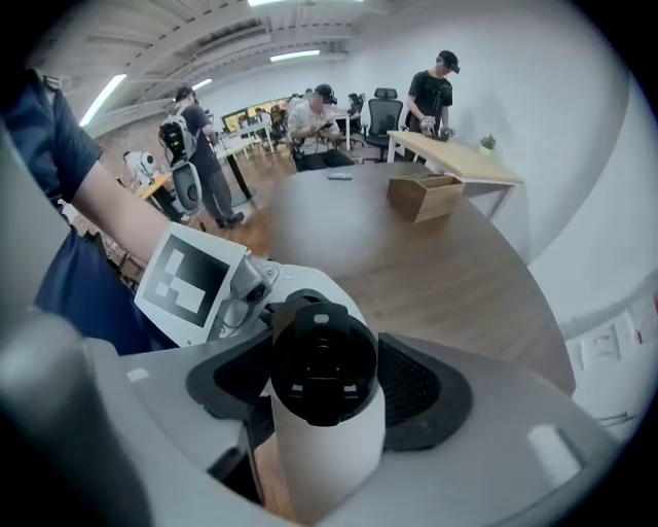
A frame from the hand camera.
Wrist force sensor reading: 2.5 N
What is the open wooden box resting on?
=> The dark rounded table
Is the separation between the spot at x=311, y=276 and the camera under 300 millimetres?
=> Yes.
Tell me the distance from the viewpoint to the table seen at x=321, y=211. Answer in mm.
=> 487
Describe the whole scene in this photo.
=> A fisheye view shows a bright indoor workspace with white walls, a wood-look floor and several tables. Parts of a white and black device fill the foreground, with a person's arm at the left and a dark rounded table beyond. Several people are standing or sitting further back, including one in a black cap at a light wooden table.
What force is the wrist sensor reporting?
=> The wrist sensor is reporting a force of 2.5 N.
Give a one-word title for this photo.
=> Workspace
